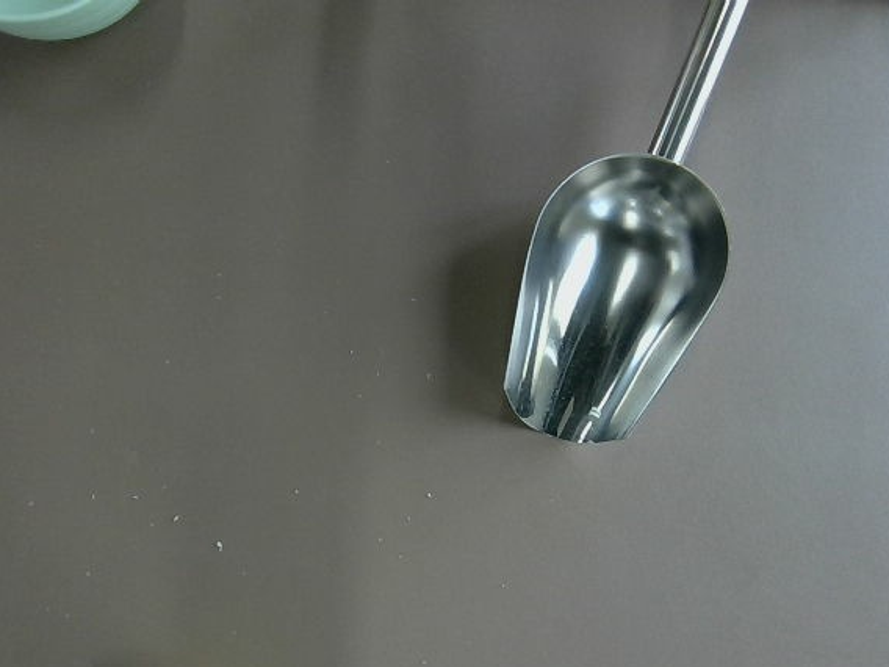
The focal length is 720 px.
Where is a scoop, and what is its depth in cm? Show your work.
Location: (628, 249)
Edges: (548, 199), (726, 234)
Apparent size = √((726 - 548)² + (234 - 199)²) = 181 px
Actual size ≈ 9.0 cm
Depth = focal length × actual size / apparent size = 720 × 9.0 / 181 = 35.8 cm
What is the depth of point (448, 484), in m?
0.389
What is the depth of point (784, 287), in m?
0.403
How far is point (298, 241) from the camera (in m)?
0.398
